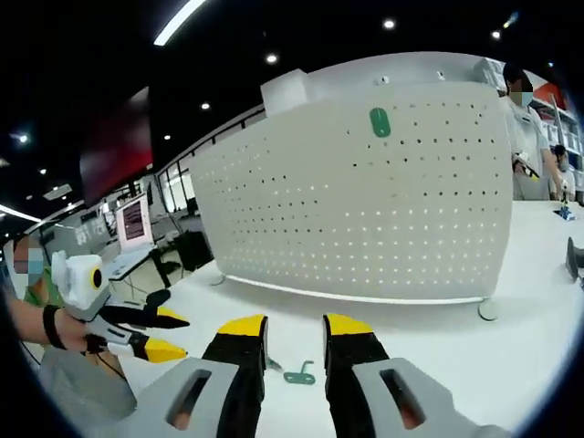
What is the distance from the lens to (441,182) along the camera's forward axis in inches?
8.38

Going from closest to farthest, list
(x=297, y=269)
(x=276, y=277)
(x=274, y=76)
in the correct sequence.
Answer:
(x=297, y=269)
(x=276, y=277)
(x=274, y=76)

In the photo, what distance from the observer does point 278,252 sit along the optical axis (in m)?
0.411

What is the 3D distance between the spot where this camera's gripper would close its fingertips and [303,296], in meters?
0.299

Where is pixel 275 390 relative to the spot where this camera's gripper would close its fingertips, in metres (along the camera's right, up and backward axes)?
(-0.039, -0.173, -0.067)

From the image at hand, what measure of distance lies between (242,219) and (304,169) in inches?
7.80

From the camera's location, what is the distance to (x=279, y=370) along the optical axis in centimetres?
23.1

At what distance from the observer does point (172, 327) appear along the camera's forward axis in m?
0.197

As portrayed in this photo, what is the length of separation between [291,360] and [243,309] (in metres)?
0.190

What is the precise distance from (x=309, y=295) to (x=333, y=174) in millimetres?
263

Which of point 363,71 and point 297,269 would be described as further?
point 363,71

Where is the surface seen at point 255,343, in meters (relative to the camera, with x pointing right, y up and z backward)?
(-0.016, -0.049, -0.068)

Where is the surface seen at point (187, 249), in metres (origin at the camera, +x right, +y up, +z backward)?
(-1.557, -0.347, -2.475)

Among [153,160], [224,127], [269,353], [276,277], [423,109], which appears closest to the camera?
[423,109]

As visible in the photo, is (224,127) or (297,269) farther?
(224,127)

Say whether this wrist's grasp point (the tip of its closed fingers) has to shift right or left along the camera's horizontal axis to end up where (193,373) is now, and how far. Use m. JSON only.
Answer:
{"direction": "left", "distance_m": 0.045}

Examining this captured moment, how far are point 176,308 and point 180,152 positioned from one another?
5.732 m

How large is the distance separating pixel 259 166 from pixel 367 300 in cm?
33.9

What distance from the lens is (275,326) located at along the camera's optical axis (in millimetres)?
331

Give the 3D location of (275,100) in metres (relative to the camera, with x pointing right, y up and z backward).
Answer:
(-0.296, 1.857, -2.427)

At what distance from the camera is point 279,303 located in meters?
0.400

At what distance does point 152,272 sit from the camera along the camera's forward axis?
2.784 metres

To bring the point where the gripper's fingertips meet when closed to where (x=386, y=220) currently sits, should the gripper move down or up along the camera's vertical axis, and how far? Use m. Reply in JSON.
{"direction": "up", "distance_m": 0.064}

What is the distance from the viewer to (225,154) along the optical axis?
1.285 ft

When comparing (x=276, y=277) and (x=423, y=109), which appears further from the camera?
(x=276, y=277)

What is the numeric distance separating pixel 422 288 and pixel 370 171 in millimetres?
225

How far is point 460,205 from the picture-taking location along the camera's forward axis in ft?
0.674
